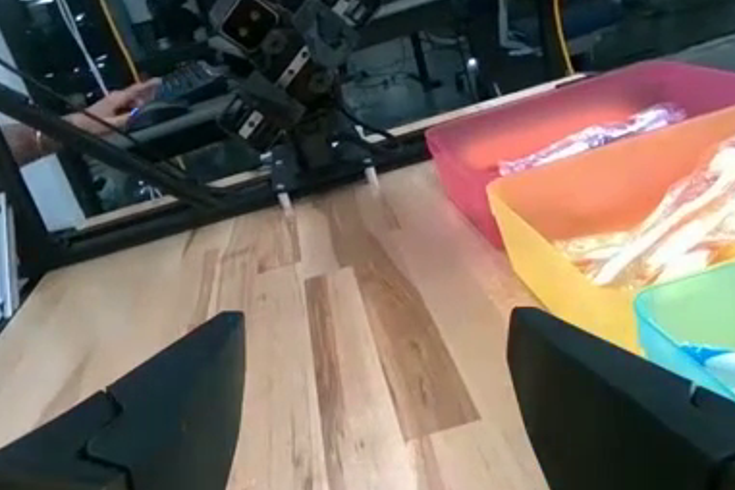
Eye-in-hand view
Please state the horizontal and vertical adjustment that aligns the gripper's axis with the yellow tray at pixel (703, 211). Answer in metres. 0.238 right / 0.083 down
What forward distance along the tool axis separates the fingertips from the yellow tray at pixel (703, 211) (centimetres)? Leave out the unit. 29.5
